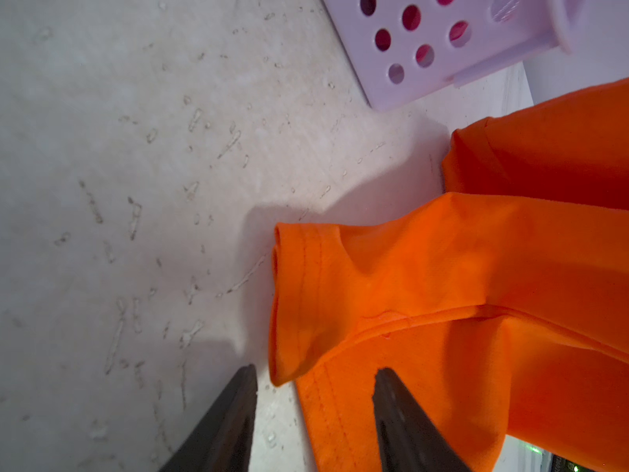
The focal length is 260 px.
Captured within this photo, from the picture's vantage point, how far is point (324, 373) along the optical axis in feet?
0.38

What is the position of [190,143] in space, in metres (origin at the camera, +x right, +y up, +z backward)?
(-0.042, 0.030, -0.091)

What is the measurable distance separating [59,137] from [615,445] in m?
0.27

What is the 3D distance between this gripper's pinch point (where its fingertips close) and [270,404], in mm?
25

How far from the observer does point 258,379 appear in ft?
0.34

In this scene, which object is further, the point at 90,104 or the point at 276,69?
the point at 276,69

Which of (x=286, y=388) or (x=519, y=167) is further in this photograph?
(x=519, y=167)

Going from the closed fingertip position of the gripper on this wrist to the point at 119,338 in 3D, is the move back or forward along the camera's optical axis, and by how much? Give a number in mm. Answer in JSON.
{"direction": "back", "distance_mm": 18}

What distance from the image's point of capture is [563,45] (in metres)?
0.08

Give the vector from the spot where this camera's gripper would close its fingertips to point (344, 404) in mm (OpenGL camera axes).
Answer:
(12, -21, -23)

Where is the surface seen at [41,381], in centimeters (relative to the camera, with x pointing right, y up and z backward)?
(-6.9, -3.5, -6.9)

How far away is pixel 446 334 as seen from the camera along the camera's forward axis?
0.476 ft

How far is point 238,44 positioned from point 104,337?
10.4 cm

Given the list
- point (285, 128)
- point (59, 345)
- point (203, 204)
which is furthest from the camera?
point (285, 128)

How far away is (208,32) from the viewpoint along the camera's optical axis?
9.5 cm

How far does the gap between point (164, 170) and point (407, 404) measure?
3.89 inches

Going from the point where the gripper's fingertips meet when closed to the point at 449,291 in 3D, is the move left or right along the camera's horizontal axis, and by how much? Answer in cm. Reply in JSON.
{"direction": "right", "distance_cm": 6.4}

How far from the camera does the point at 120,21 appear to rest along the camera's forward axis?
0.263ft

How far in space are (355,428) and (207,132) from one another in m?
0.13

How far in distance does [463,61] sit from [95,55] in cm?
12.6

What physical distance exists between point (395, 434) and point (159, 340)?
2.94 inches

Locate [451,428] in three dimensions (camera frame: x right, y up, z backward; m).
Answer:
(0.070, -0.092, -0.135)

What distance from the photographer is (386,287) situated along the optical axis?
0.388ft

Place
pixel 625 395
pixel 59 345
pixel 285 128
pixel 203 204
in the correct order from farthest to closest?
1. pixel 625 395
2. pixel 285 128
3. pixel 203 204
4. pixel 59 345

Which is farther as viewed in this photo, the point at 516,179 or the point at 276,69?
the point at 516,179

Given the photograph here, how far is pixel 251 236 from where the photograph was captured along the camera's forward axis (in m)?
0.10

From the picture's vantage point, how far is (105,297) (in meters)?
0.08
